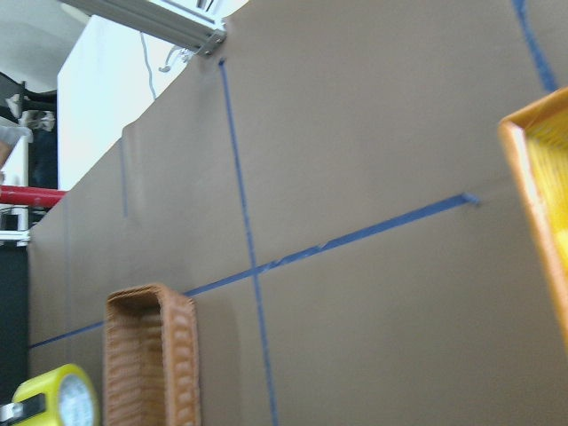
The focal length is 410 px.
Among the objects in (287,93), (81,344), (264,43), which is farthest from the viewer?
(81,344)

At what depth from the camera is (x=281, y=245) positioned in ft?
1.78

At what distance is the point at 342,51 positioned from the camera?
0.49 meters

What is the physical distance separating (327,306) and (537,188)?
0.27 metres

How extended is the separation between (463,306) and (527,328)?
0.05 meters

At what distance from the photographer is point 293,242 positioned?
1.733 ft

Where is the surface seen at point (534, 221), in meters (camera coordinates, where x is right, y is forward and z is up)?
(0.164, 0.269, -0.006)

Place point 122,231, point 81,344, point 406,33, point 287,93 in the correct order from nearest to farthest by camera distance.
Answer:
point 406,33, point 287,93, point 122,231, point 81,344

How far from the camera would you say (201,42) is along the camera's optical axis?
666mm

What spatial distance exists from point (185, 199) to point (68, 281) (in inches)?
25.00

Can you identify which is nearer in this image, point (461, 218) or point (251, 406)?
point (461, 218)

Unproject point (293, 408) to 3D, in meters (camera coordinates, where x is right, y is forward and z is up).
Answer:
(0.010, 0.508, -0.244)

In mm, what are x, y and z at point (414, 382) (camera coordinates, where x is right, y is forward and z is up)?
(126, 397, -166)

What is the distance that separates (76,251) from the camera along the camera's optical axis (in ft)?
3.64

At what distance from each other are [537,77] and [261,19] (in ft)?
1.31

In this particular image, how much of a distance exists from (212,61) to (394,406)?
1.889 ft

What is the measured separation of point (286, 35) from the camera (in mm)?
562

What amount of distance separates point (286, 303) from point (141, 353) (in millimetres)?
404

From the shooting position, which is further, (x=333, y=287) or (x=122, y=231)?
(x=122, y=231)

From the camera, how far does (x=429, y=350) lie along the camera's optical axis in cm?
38.9

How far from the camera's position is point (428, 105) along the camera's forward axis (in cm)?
40.6

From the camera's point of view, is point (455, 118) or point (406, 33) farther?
point (406, 33)

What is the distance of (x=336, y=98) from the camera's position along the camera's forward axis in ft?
1.61
